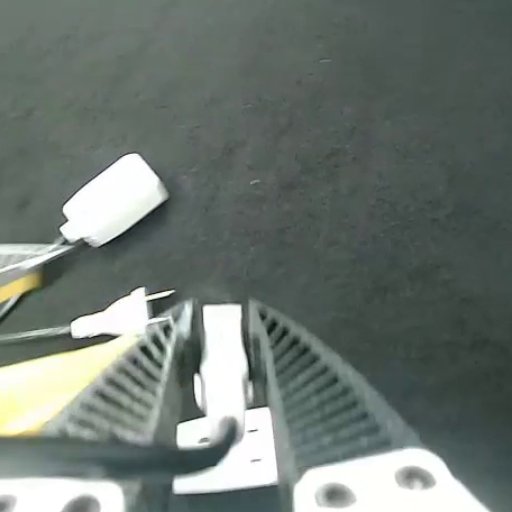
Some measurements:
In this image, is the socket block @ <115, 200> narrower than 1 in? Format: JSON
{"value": false}
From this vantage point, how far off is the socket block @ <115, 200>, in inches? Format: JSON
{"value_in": 11.4}
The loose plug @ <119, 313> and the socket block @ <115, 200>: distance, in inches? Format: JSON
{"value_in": 2.6}
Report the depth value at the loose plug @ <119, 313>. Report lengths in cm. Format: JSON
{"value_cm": 26.8}
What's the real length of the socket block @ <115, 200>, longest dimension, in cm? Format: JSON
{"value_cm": 6.4}
